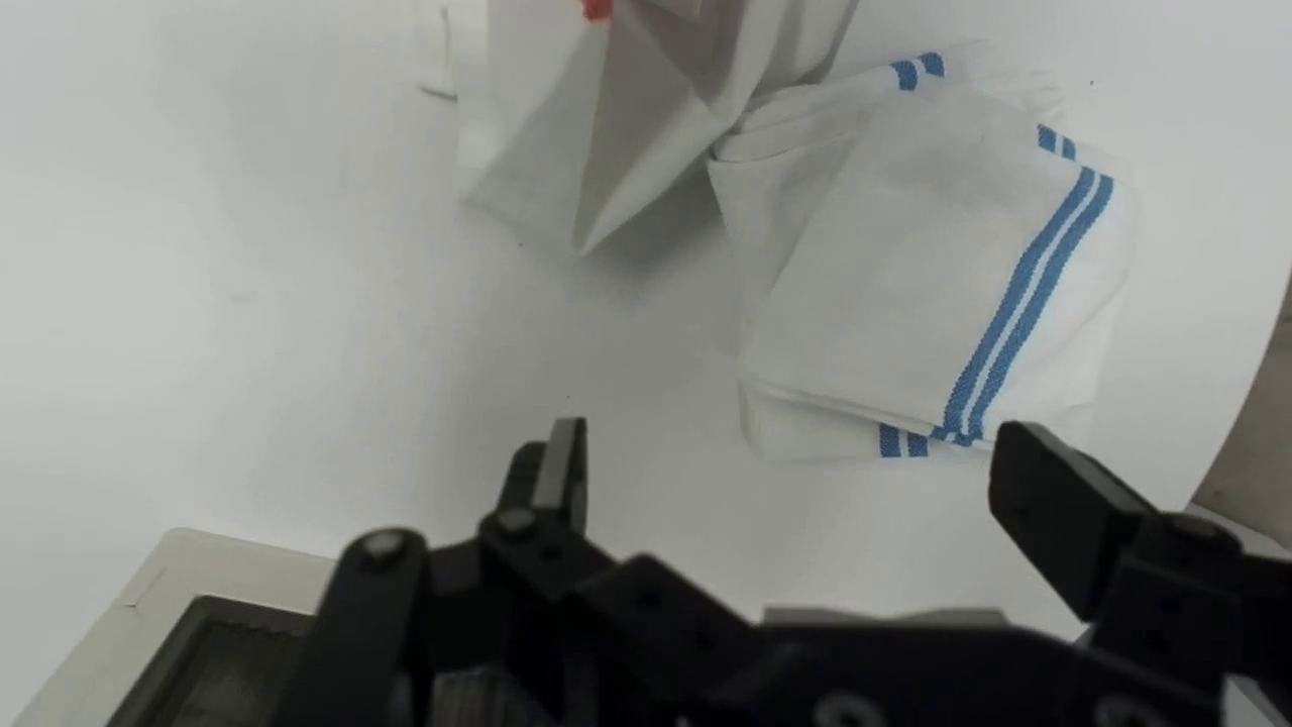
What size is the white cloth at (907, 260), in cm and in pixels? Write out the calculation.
True size ~ 18.6 cm
Opposite edges: (743, 283), (1132, 229)
Apparent size = sqrt((1132 - 743)**2 + (283 - 229)**2) = 393 px
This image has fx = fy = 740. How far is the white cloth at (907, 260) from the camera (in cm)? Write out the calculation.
Depth = focal length * true size / apparent size = 740 * 18.6 / 393 = 35.0 cm
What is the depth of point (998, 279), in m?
0.352
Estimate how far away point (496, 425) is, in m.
0.442
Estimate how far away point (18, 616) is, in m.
0.489
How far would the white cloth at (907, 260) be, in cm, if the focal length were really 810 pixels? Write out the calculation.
Depth = focal length * true size / apparent size = 810 * 18.6 / 393 = 38.3 cm
